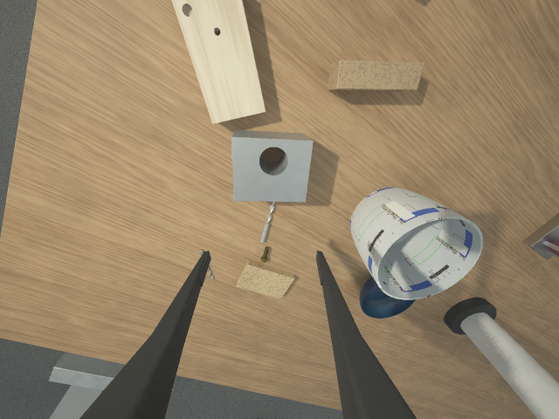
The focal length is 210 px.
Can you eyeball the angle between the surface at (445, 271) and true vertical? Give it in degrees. 1
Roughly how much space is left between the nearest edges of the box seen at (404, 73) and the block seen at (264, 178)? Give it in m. 0.05
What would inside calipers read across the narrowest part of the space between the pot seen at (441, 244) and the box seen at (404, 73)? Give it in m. 0.11
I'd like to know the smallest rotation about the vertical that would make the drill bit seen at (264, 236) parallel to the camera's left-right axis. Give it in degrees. 75
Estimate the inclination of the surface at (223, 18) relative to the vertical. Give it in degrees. 90
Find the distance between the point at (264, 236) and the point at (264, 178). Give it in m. 0.11
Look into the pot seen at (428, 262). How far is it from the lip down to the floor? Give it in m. 0.09
